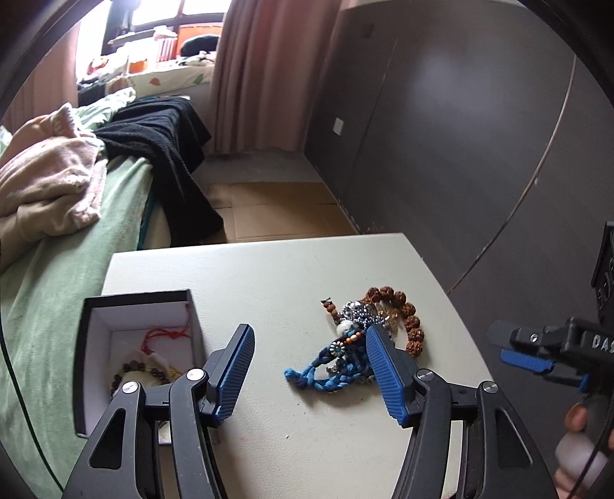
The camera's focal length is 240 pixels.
Prompt: which one is more distant the point at (285, 104) or the point at (238, 85)
1) the point at (285, 104)
2) the point at (238, 85)
Response: 1

Prompt: how far apart the point at (296, 436) and the point at (320, 298)
1) 11 in
2) 6 in
Response: 2

Prompt: Next: the point at (263, 209) or the point at (468, 162), which is closer to the camera?
1) the point at (263, 209)
2) the point at (468, 162)
Response: 2

Prompt: what depth is the point at (296, 436) at
1) 10 in
2) 6 in
Response: 2

